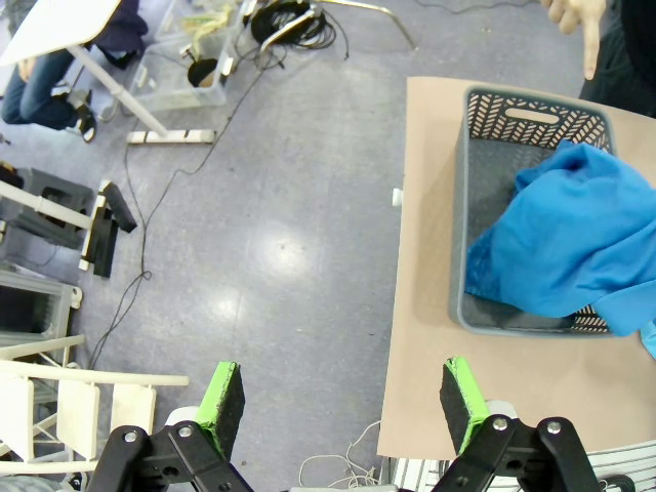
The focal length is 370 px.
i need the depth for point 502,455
Roughly 8 centimetres.

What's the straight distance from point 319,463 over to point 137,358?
About 90 centimetres apart.

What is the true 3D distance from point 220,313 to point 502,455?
About 145 centimetres, straight-line.

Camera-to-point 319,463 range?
Looks like 126 centimetres.

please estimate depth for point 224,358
Its depth is about 140 centimetres.

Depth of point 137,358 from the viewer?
Depth: 146 centimetres.

